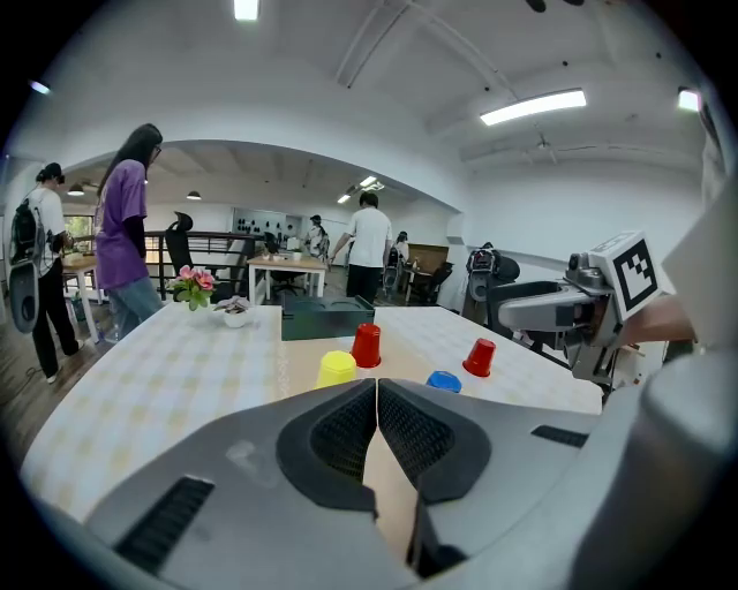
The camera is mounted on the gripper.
**Question:** what depth is the surface at (337, 219) at
**Answer:** 16.8ft

**Question:** quick check: the surface at (309, 355) or the surface at (456, 261) closer to cam?
**Answer:** the surface at (309, 355)

**Question:** For this image, determine the depth of the surface at (424, 204).
**Answer:** 12.6ft

